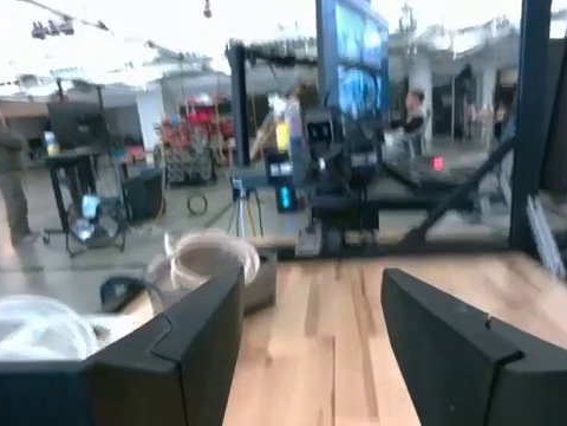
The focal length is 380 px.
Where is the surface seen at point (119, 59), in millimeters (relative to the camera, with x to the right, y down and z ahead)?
(-1842, -1721, 4278)

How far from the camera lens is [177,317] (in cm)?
7.3

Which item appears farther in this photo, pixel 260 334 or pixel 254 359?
pixel 260 334

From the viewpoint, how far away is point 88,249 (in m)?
3.748

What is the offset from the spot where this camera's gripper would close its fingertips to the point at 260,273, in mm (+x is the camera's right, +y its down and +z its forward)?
(-46, 77, 505)

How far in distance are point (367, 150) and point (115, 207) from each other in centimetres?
374.9

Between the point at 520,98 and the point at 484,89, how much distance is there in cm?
351.0

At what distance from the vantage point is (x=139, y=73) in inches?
171.55

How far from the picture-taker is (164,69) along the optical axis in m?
4.365

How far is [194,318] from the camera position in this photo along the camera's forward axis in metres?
0.073

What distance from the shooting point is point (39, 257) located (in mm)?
3694

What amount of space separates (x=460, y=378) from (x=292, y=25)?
14.465 ft

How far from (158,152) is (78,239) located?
1.366 m

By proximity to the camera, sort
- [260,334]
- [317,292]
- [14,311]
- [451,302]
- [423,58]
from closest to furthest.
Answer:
1. [451,302]
2. [14,311]
3. [260,334]
4. [317,292]
5. [423,58]

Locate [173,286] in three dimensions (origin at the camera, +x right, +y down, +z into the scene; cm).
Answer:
(-16.8, 11.2, 57.7)

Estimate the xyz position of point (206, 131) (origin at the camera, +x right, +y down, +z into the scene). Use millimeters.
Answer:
(-922, -961, 4553)

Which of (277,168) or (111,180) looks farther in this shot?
(111,180)

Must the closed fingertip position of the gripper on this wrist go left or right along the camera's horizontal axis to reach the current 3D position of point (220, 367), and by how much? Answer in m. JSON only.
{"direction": "left", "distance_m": 0.022}

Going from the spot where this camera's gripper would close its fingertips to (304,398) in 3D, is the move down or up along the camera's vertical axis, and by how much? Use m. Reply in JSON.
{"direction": "down", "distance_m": 0.180}

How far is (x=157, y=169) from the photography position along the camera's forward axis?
4.223 m

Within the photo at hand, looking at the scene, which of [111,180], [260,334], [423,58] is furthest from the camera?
[111,180]

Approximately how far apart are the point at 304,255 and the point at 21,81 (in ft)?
15.797

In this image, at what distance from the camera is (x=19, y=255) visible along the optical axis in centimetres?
383.7

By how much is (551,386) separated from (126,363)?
58 mm

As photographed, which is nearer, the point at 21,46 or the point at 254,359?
the point at 254,359

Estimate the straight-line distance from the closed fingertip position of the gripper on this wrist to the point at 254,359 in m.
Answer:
0.417

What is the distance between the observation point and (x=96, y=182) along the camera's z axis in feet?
12.707
